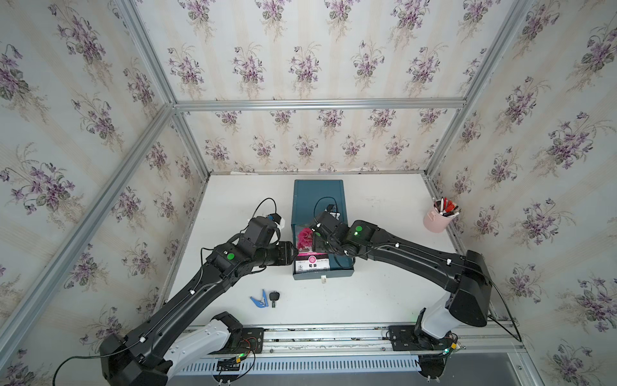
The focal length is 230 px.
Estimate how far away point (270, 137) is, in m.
1.106
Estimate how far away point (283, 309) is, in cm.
82.7
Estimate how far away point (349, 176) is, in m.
1.244
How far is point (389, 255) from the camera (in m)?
0.496
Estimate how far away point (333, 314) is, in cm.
80.8
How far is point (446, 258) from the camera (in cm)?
45.8
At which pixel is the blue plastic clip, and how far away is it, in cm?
(263, 303), 80.1 cm
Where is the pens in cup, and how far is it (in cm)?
(446, 208), 96.8 cm
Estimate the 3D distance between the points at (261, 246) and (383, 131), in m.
0.824
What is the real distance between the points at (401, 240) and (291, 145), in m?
0.776
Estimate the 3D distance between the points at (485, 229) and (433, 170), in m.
0.419
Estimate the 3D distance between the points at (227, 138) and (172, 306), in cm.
82.7
